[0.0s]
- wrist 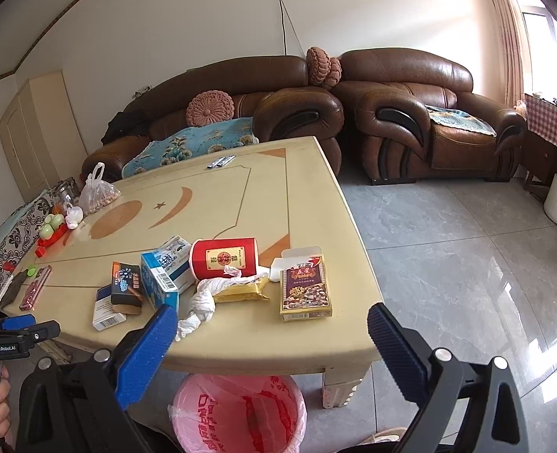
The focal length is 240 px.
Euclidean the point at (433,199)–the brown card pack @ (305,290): 1287 mm
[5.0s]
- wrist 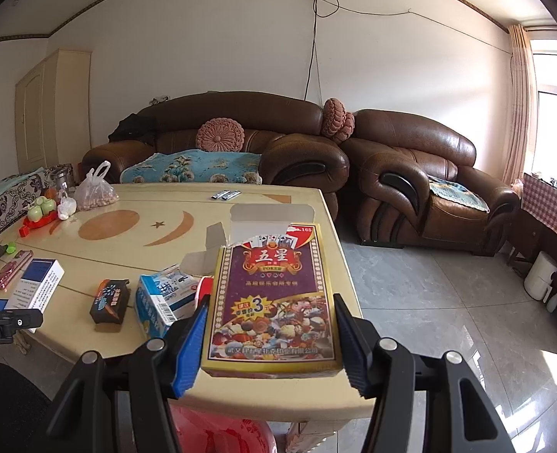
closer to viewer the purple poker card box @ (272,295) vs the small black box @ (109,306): the purple poker card box
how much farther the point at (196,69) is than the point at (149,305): 1483 mm
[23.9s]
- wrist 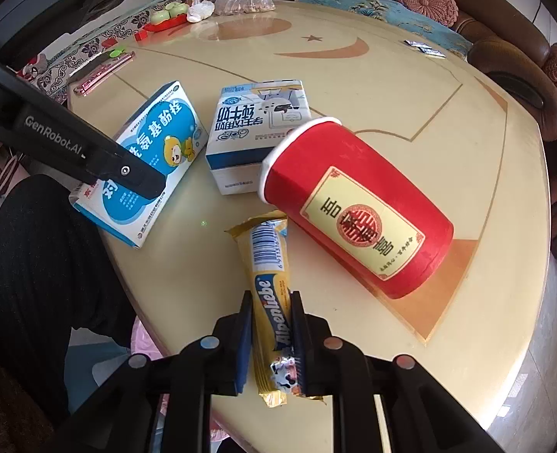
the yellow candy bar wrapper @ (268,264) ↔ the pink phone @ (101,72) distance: 587 mm
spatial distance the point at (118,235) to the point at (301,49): 343 mm
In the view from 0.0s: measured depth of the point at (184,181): 688 mm
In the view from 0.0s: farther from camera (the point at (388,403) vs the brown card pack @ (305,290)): the point at (388,403)
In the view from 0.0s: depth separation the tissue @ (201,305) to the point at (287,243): 122 mm
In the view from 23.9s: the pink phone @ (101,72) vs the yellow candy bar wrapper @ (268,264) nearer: the yellow candy bar wrapper
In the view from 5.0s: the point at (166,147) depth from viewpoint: 1711 mm
